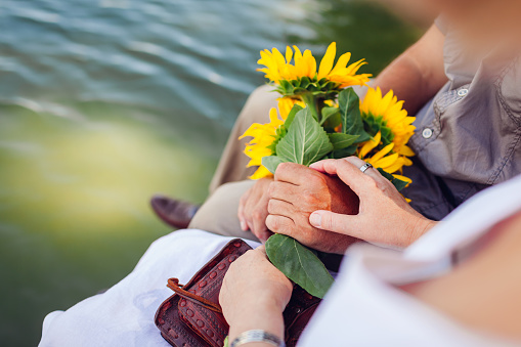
Input: Edge to edge, how wide is the sunflower bouquet at (324, 136) (m)? Format: JSON
Output: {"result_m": 0.238}
Input: What is the real-world size of the yellow sunflower at (309, 66) at its longest (m)? Format: JSON
Output: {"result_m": 0.163}
Input: How far away from the viewer does the sunflower bouquet at (324, 136) sit (m)? Format: JSON
Output: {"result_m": 0.931}
Input: Now find how far the sunflower bouquet at (324, 136) is from the yellow sunflower at (309, 66). I need it in m. Format: JSON
Output: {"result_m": 0.108}
